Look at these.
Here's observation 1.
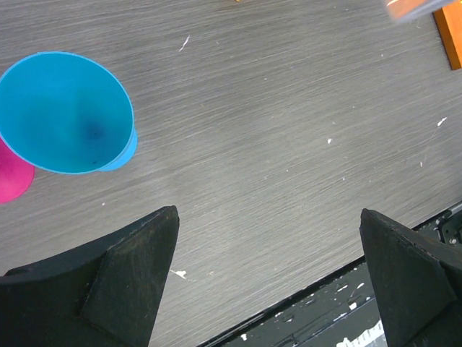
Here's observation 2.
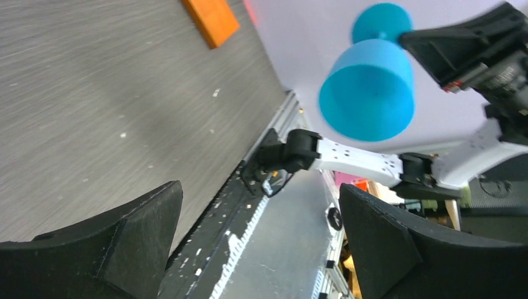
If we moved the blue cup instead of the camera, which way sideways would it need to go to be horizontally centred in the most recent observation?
left
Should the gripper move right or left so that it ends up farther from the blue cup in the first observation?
right
